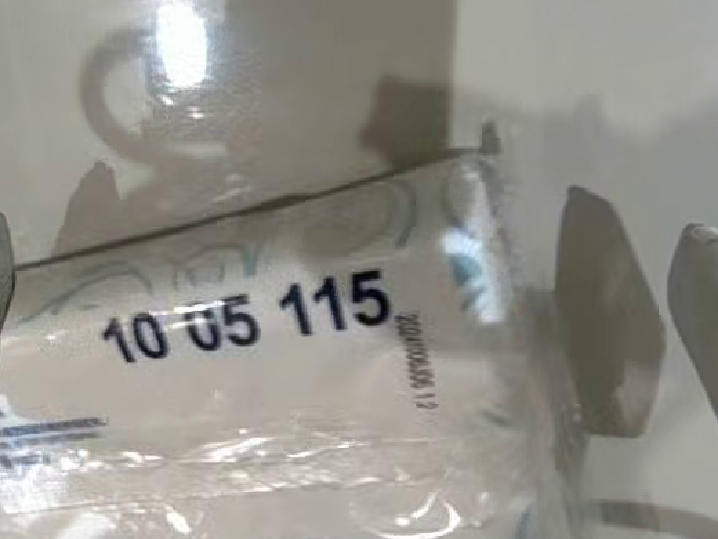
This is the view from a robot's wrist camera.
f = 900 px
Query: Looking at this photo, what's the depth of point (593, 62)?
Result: around 0.181 m
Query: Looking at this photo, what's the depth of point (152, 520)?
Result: around 0.194 m
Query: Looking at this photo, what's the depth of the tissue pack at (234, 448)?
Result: around 0.185 m
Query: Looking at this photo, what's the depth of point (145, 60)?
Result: around 0.206 m
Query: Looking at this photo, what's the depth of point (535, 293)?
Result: around 0.198 m
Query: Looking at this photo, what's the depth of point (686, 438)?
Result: around 0.200 m
